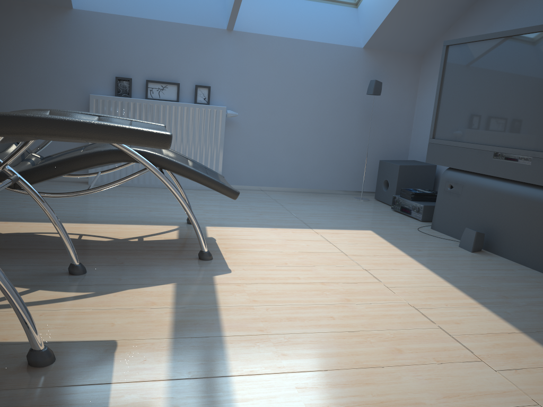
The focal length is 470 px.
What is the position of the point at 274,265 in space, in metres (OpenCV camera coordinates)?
(0.02, 0.32, 2.45)

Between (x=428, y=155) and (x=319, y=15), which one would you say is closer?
(x=428, y=155)

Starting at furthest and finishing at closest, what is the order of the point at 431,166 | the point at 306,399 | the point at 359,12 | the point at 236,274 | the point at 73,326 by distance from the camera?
the point at 359,12, the point at 431,166, the point at 236,274, the point at 73,326, the point at 306,399

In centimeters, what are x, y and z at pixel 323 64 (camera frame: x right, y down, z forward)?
(52, -138, 467)

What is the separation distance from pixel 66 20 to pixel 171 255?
2712 mm

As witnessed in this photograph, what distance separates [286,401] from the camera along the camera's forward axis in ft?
4.26

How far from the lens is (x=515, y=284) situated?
98.2 inches

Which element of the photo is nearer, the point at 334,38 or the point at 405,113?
the point at 334,38

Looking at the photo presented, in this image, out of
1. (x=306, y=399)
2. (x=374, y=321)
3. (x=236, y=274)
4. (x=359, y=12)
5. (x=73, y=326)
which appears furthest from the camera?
(x=359, y=12)

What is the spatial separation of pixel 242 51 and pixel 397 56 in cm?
162

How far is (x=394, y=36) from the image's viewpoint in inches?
180

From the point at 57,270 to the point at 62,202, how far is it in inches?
58.3

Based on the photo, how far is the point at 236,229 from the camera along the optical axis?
10.2 ft

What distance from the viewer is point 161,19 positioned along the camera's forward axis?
4217 millimetres

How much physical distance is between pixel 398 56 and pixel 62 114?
154 inches

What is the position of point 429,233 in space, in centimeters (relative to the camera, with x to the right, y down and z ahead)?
(118, 23, 350)

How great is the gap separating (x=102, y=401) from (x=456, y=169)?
3.05m

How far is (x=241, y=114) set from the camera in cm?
457

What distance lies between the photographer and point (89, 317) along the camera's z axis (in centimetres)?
169

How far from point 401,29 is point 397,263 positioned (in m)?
2.72

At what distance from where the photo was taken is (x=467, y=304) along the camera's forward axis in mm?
2149

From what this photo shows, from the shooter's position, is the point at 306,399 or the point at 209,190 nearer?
the point at 306,399

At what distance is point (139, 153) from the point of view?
227cm
